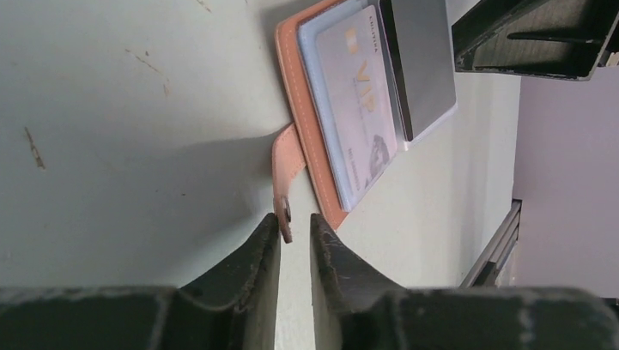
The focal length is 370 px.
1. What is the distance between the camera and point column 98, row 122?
about 100 mm
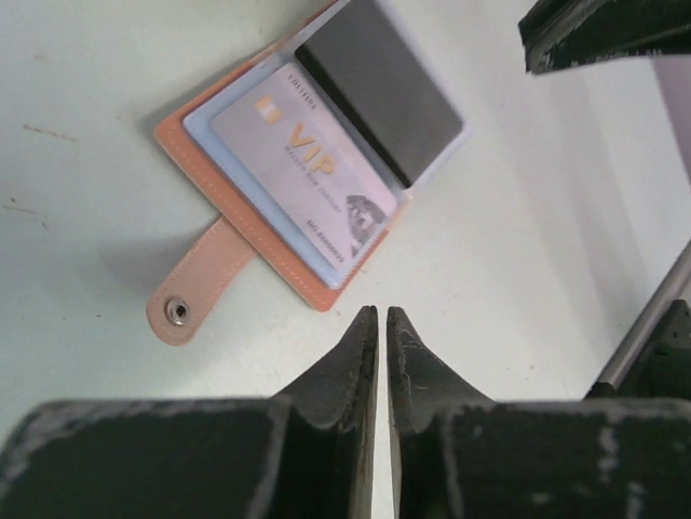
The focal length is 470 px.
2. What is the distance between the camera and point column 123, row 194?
about 181 mm
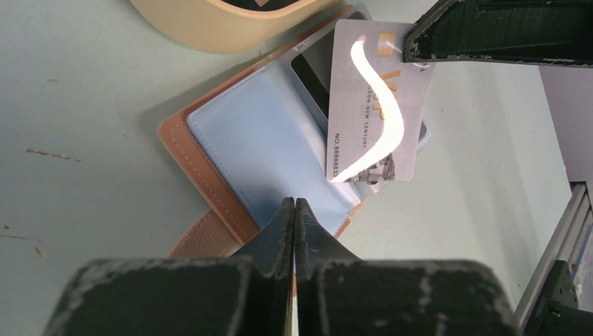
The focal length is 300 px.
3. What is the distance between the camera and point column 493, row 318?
about 29 mm
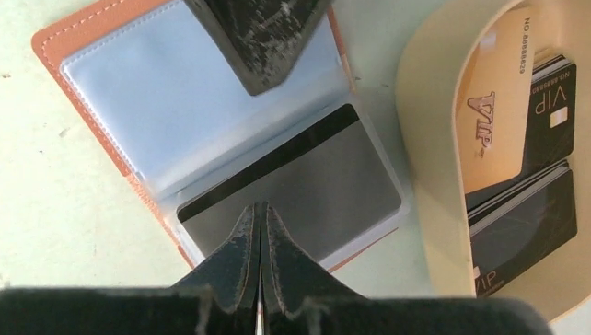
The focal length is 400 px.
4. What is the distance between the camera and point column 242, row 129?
about 157 mm
